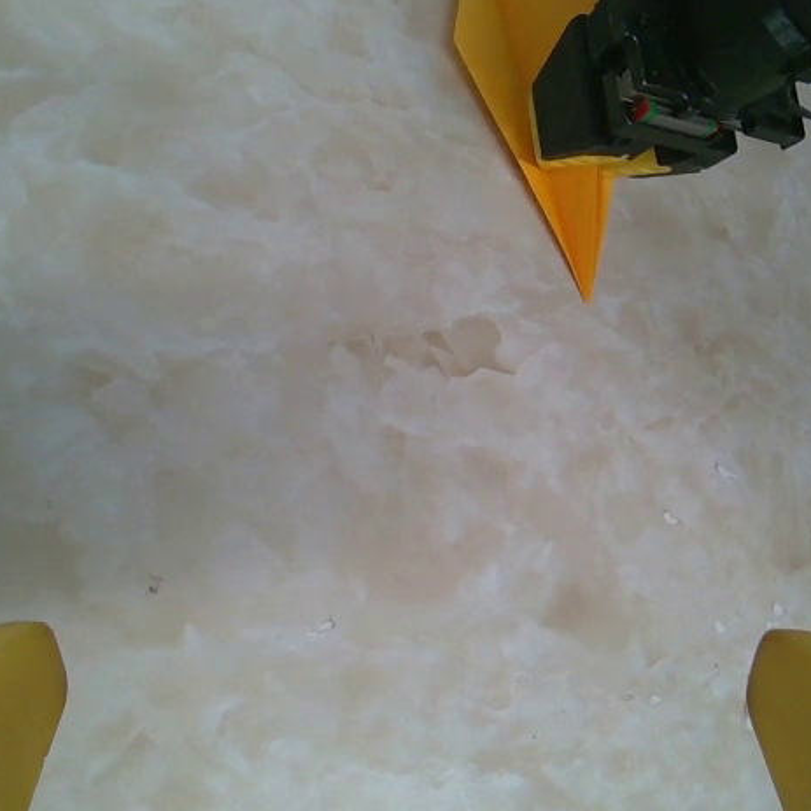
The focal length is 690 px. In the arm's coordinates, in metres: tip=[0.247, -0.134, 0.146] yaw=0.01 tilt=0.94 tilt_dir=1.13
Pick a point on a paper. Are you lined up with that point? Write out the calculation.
Paper: pixel (503, 46)
Where the gripper would land if lowered vertically: (173, 662)
Offset right in the picture ≈ 0.123 m
Offset up in the picture ≈ 0.293 m
Picture right, in the arm's axes = (cos(yaw), sin(yaw)) = (cos(0.01), sin(0.01)) = (1.000, 0.010)
Picture up, in the arm's axes = (-sin(yaw), cos(yaw)) = (-0.010, 1.000)
Move = offset right × picture right + offset up × picture up = 0.123 × (1.000, 0.010) + 0.293 × (-0.010, 1.000) = (0.120, 0.294) m
Target = tip + move = (0.247, -0.134) + (0.120, 0.294) = (0.367, 0.160) m
Distance to move = √(0.120² + 0.294²) = 0.318 m
Lined up (within 0.02 m)? 0.318 ≥ 0.02, so no
